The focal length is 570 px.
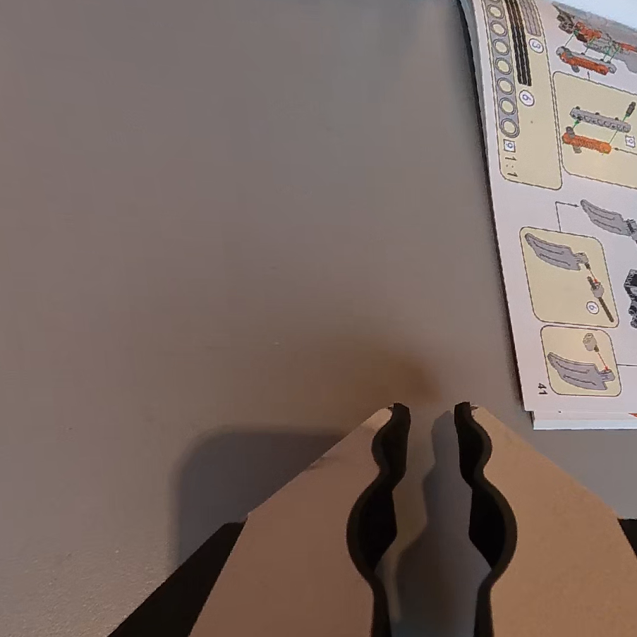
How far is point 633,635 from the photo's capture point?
6.0cm

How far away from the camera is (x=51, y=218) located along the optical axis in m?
0.169

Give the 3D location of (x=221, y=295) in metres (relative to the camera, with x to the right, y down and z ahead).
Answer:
(-0.023, -0.003, 0.165)

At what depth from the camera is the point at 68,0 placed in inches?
8.15

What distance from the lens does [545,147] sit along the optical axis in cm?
21.3

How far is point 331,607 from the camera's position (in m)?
0.073

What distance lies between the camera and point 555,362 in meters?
0.171

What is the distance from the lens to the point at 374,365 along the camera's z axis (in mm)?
162

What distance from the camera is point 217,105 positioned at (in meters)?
0.198

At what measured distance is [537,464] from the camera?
100 mm
